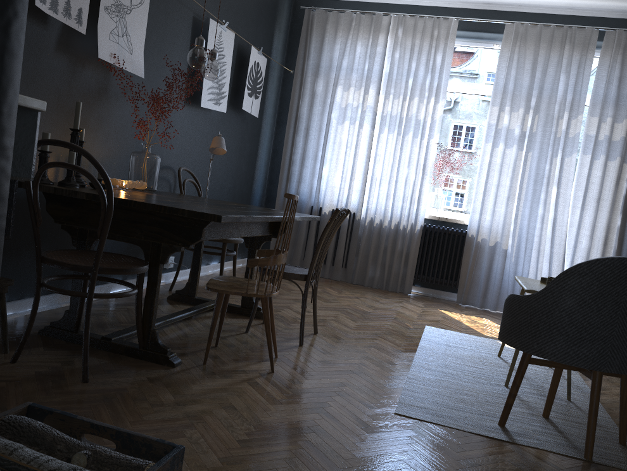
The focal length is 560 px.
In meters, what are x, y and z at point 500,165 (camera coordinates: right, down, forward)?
(1.82, -0.68, 5.49)

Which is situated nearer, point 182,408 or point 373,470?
point 373,470

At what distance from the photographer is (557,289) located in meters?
2.20

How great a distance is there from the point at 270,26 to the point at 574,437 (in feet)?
15.4

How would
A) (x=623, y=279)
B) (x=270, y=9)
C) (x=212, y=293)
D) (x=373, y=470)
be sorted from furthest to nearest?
(x=270, y=9) > (x=212, y=293) > (x=623, y=279) > (x=373, y=470)

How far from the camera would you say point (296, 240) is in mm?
6063

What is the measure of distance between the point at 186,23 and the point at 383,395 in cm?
304

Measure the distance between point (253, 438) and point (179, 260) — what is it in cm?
244

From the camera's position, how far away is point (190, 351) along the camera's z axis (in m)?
2.79

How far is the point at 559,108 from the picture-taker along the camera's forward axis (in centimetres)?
531

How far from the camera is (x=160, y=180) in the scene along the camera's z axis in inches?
163

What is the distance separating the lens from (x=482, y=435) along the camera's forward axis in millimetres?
2268

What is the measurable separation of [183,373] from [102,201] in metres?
0.84

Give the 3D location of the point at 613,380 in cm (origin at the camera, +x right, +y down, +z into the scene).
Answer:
(188, 91, 349)

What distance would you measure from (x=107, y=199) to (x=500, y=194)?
4.23m

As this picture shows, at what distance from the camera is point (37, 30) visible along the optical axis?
9.24 feet

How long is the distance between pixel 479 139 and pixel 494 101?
52cm

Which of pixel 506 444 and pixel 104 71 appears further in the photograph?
pixel 104 71

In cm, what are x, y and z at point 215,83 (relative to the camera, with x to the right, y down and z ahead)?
(-79, -122, 454)

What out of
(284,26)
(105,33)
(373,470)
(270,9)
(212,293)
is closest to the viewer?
(373,470)

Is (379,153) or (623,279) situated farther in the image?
(379,153)

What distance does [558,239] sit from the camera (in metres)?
5.30

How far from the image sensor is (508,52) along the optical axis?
5.45 meters
